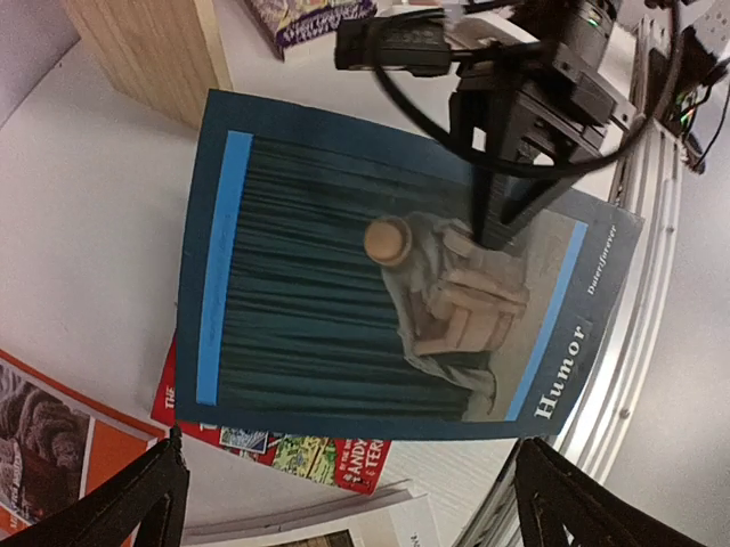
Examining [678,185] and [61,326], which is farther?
[678,185]

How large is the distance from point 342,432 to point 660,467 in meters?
0.407

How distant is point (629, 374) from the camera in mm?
333

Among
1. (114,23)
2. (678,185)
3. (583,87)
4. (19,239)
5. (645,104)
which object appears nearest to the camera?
(583,87)

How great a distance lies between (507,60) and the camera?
0.161m

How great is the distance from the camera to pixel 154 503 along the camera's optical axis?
2.90 inches

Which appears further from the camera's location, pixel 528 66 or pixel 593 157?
pixel 593 157

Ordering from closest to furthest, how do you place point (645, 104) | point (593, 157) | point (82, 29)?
point (593, 157)
point (82, 29)
point (645, 104)

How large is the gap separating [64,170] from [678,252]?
2.433 feet

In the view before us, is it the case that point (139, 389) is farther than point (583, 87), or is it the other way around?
point (139, 389)

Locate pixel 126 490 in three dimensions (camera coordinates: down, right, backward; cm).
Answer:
(4.7, -4.8, -6.3)

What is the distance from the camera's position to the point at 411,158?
0.193m

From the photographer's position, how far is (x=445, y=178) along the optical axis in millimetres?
199

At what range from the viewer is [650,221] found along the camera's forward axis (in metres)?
0.385

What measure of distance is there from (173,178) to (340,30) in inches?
10.18

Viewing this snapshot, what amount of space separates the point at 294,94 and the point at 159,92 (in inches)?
5.56

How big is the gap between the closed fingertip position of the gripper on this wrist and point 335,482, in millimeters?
228

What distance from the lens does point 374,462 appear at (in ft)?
0.940

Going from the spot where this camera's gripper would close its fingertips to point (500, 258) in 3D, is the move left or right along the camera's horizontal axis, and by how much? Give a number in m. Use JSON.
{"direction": "right", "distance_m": 0.085}

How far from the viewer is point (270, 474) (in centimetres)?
29.4

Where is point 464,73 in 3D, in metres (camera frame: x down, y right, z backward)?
(-0.112, 0.064, -0.200)

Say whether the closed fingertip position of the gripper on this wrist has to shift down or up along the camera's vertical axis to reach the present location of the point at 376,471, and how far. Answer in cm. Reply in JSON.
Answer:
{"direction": "down", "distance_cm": 11.2}

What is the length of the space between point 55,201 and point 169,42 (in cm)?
23.0

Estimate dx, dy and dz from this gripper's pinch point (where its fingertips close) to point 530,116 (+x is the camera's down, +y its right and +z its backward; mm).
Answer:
(-123, 83, -67)

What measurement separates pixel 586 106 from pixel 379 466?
0.286m

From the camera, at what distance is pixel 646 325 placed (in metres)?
0.348

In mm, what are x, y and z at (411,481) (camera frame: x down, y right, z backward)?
(188, 50, -303)
